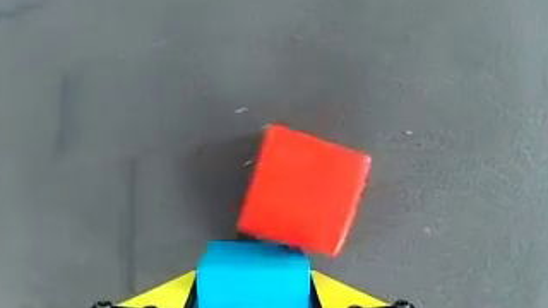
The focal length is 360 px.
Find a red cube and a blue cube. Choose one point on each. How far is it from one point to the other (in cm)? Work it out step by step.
Red cube: at (307, 187), depth: about 9.7 cm
Blue cube: at (252, 284), depth: about 9.0 cm
Offset across the image: about 2.9 cm
Depth offset = 9.7 - 9.0 = 0.7 cm
Total distance = sqrt(offset across the image^2 + depth offset^2) = sqrt(2.9^2 + 0.7^2) = 3.0 cm
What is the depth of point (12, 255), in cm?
12.8
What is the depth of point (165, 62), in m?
0.13
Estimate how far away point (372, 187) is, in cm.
12.7
